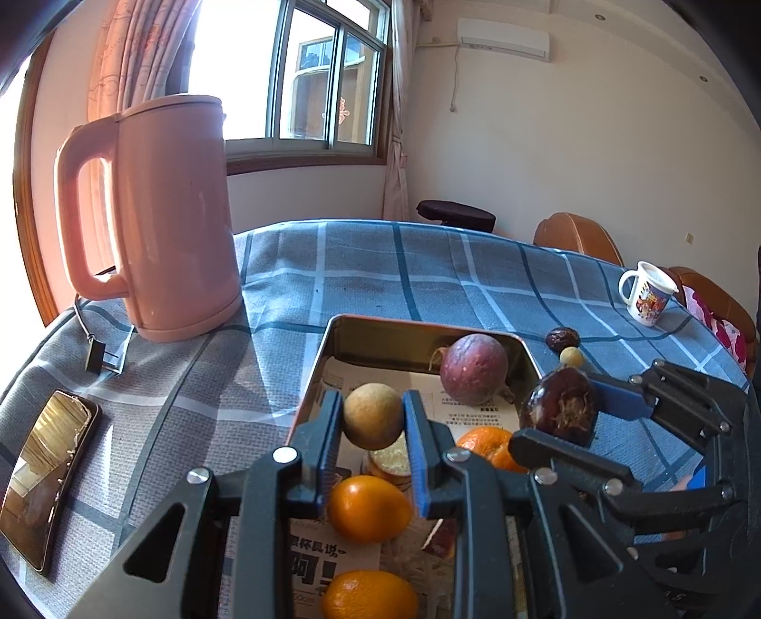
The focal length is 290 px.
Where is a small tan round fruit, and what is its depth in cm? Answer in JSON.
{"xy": [374, 415], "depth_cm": 10.4}
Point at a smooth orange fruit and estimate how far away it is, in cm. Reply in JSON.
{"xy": [368, 510], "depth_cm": 11.0}
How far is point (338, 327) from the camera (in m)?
0.214
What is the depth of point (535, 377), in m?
0.180
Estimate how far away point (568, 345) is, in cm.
25.5
